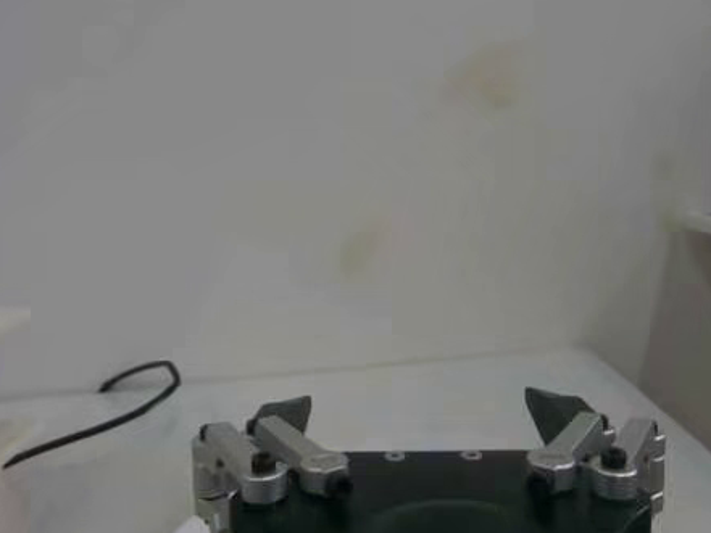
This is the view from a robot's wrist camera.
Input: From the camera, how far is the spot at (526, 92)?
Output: about 57.6 cm
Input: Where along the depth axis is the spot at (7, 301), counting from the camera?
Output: about 61.5 cm
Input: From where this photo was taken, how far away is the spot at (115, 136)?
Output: about 57.5 cm
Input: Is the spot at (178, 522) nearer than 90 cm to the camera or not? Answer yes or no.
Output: yes
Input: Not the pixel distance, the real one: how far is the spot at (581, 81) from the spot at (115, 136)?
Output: about 50.5 cm
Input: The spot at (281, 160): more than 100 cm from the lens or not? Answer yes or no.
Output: no
